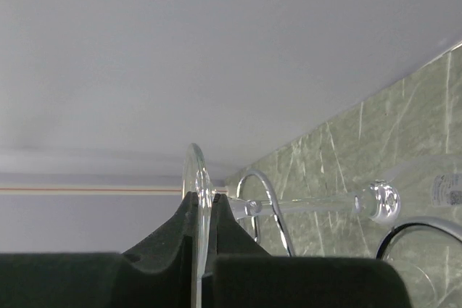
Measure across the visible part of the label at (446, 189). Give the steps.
True size ~ 4.1 cm
Edges: (446, 174), (448, 206)
Size in pixels = sqrt((448 - 446)**2 + (206 - 174)**2) = 32 px
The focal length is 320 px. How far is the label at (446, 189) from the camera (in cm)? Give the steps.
Depth = focal length * true size / size in pixels = 320 * 4.1 / 32 = 41.0 cm
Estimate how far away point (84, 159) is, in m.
0.82
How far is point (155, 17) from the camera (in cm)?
33.6
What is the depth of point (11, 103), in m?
0.52
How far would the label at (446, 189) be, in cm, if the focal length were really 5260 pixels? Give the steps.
Depth = focal length * true size / size in pixels = 5260 * 4.1 / 32 = 673.9 cm
